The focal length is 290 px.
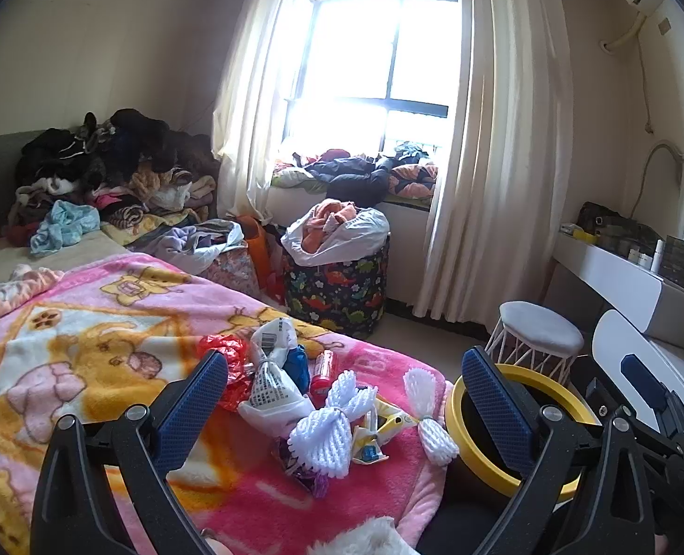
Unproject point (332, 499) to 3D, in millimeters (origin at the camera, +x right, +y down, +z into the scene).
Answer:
(-8, 207, 209)

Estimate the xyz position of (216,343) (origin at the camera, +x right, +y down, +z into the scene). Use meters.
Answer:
(-0.167, 0.088, 0.350)

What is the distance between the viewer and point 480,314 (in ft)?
4.645

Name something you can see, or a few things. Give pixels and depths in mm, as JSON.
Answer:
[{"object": "pink blanket", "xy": [108, 343], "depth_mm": 339}]

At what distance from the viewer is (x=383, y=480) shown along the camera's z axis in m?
0.243

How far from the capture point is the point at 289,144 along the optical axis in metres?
2.048

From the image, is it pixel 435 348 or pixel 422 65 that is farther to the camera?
pixel 422 65

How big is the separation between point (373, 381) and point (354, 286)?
87.3 centimetres

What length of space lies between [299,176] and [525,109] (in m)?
1.383

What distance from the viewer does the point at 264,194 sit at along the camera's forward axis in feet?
5.753

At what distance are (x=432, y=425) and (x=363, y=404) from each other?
0.092 meters

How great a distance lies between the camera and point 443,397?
41.3cm

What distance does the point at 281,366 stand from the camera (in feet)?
1.096

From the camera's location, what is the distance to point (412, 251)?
4.955 ft

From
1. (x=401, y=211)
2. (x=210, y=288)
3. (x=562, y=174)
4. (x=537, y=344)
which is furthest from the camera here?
(x=401, y=211)

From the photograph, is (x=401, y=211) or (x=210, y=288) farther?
(x=401, y=211)

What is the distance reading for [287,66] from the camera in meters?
1.528

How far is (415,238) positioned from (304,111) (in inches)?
66.03
